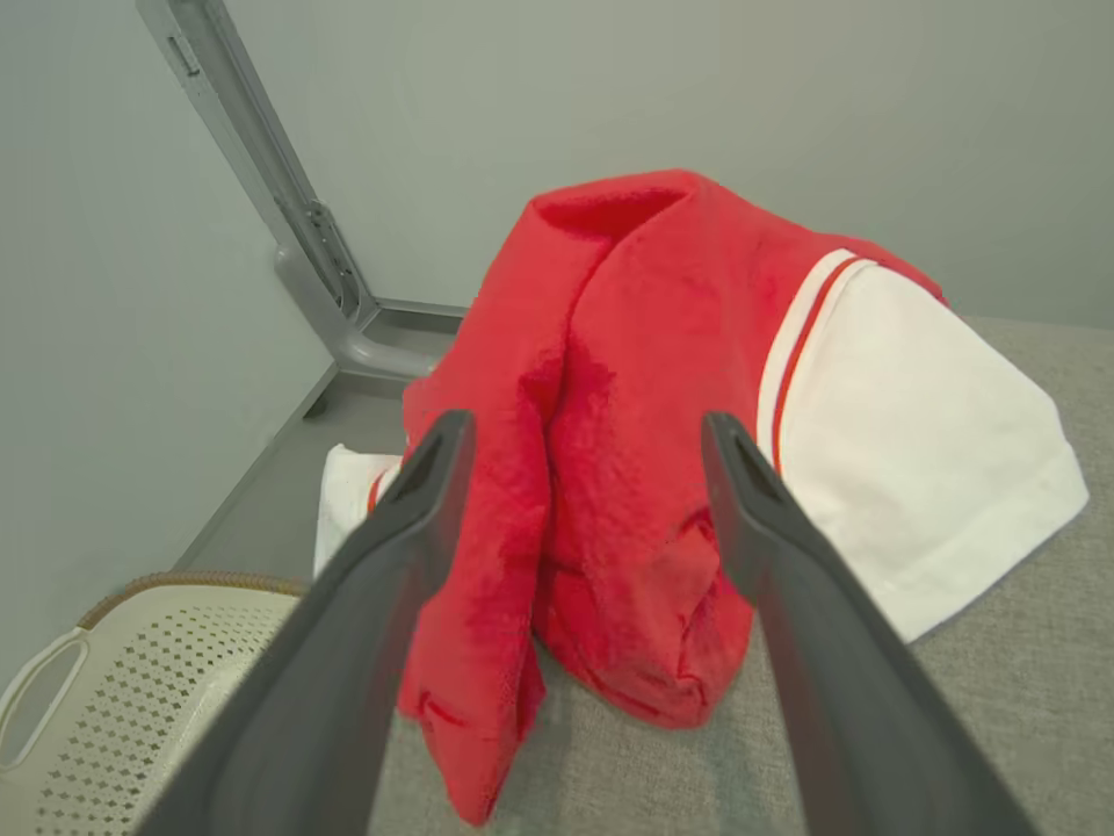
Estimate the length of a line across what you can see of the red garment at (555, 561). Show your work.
True size ≈ 22.8 cm
Edge pixels: (443, 774), (745, 203)
Size in pixels = √((745 - 443)² + (774 - 203)²) = 646 px
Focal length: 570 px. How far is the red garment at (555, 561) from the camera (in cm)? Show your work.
Depth = focal length · true size / size in pixels = 570 · 22.8 / 646 = 20.1 cm
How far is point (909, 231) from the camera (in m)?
0.521
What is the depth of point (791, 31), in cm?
44.3
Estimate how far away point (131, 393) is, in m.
0.511
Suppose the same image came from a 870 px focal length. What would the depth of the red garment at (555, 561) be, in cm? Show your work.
Depth = focal length · true size / size in pixels = 870 · 22.8 / 646 = 30.7 cm
